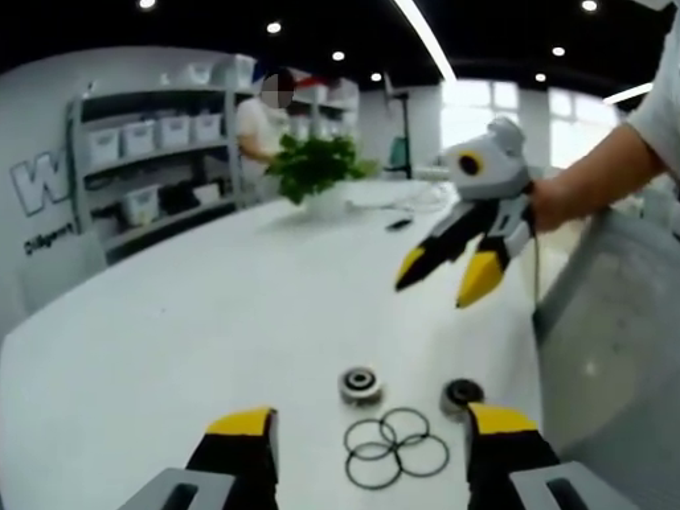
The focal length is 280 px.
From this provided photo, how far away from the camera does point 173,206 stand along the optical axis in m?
2.12

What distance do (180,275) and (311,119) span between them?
344.0 cm

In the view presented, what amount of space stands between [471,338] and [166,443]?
1.195 ft

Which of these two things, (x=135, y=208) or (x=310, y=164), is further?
(x=135, y=208)

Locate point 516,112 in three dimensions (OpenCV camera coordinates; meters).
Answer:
(2.898, -2.518, 3.654)

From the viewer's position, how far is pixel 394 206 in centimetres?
106.2

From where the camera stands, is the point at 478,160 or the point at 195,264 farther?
the point at 195,264

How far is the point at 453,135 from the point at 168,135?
166.79 inches

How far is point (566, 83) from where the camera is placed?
2.96 metres

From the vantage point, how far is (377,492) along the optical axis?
15.0 cm

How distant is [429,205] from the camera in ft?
3.51

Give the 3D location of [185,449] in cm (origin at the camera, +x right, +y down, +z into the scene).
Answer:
(-15.0, 17.5, 18.6)

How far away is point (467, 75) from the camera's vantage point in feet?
12.70

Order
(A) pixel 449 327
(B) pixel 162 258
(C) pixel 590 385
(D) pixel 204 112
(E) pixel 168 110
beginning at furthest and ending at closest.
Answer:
(D) pixel 204 112
(E) pixel 168 110
(B) pixel 162 258
(A) pixel 449 327
(C) pixel 590 385

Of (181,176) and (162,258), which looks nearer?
(162,258)

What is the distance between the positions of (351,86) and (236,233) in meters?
4.40

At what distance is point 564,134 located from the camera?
10.788 ft

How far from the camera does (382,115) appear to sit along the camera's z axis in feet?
15.04

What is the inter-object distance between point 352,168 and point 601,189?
2.447 feet

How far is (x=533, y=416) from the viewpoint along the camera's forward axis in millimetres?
181

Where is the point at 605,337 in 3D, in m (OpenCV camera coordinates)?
(0.269, 0.078, 0.181)

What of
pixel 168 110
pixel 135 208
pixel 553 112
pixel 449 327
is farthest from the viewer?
pixel 553 112

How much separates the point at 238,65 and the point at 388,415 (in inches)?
119.78
